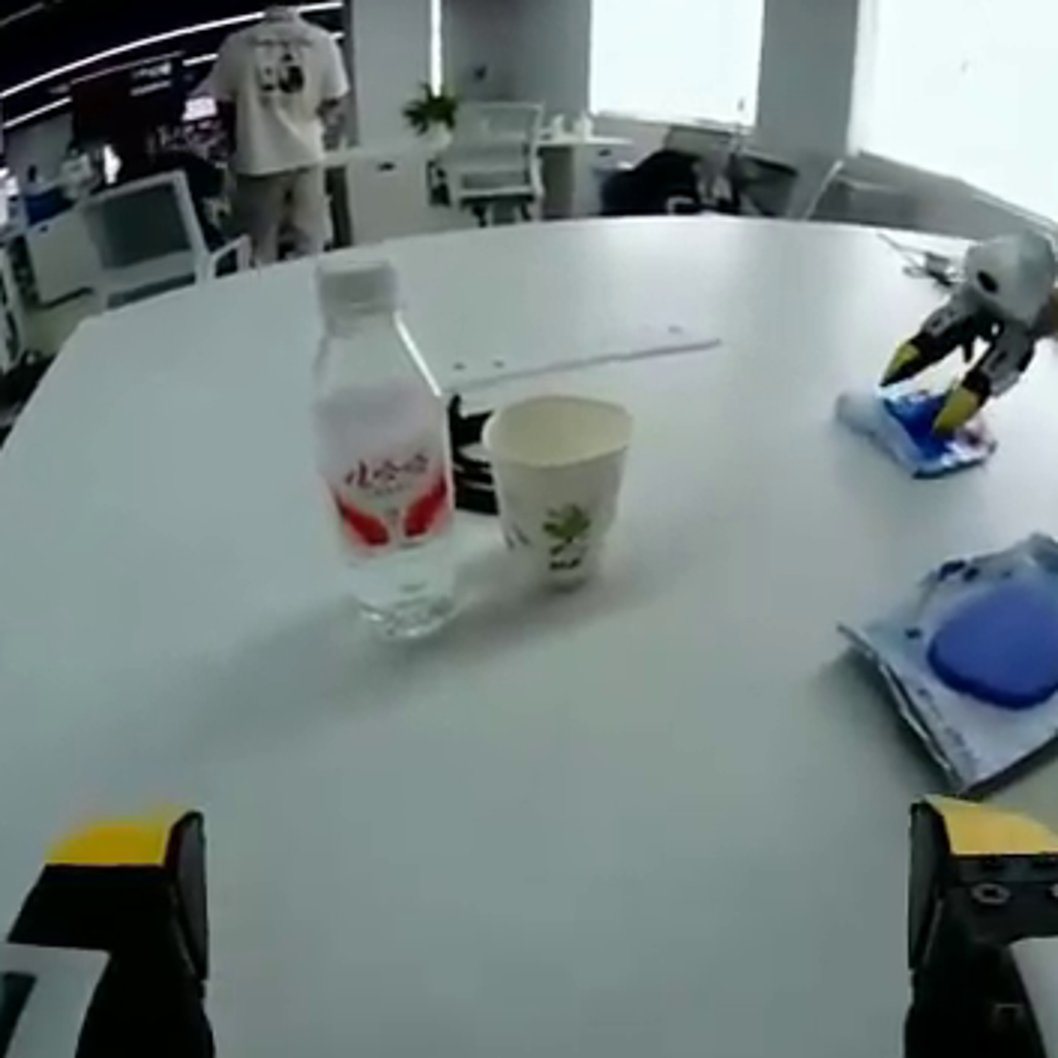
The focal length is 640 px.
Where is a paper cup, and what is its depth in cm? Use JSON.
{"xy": [552, 484], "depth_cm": 28.1}
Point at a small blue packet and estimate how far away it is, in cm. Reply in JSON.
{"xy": [900, 415], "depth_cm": 43.2}
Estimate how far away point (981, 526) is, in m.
0.37
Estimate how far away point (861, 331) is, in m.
0.66
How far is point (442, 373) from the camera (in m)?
0.53
